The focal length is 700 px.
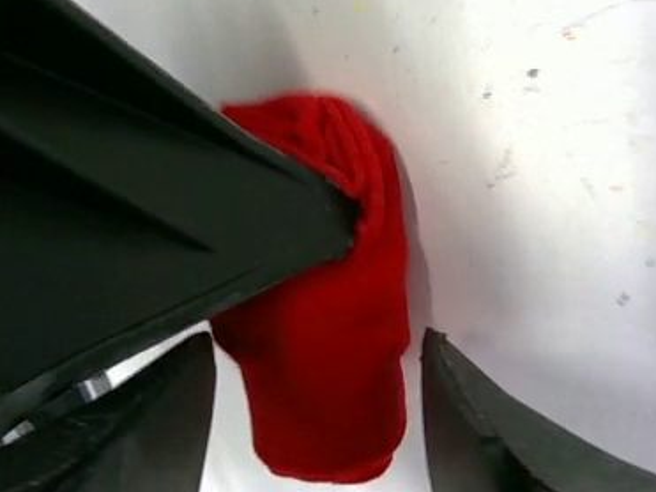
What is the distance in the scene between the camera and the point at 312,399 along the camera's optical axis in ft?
0.48

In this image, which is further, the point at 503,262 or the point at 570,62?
the point at 503,262

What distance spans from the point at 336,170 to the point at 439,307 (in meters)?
0.04

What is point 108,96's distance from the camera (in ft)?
0.39

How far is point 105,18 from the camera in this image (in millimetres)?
193

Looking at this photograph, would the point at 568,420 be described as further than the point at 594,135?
Yes

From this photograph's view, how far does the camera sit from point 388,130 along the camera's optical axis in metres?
0.15

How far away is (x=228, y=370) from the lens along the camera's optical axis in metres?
0.23

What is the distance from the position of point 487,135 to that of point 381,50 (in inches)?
1.11

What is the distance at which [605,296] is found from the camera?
135 mm

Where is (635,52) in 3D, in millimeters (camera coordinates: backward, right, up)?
(-113, 50, 32)

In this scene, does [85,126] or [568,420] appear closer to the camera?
[85,126]

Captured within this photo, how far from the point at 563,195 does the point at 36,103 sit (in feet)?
0.31

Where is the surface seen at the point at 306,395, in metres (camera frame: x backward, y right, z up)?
(-0.145, -0.004, -0.031)

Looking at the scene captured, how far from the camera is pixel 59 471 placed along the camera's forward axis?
3.08 inches

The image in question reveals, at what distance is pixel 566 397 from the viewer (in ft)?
0.50

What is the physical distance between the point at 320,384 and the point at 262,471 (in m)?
0.12

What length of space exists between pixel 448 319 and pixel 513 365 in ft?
0.06

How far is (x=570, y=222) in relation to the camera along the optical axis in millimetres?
133

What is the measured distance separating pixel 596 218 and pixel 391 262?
0.04 m

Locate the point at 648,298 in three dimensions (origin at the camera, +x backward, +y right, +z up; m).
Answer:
(-0.130, 0.061, -0.010)

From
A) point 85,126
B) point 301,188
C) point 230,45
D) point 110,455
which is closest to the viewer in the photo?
point 110,455

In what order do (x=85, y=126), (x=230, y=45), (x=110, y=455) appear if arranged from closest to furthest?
(x=110, y=455), (x=85, y=126), (x=230, y=45)
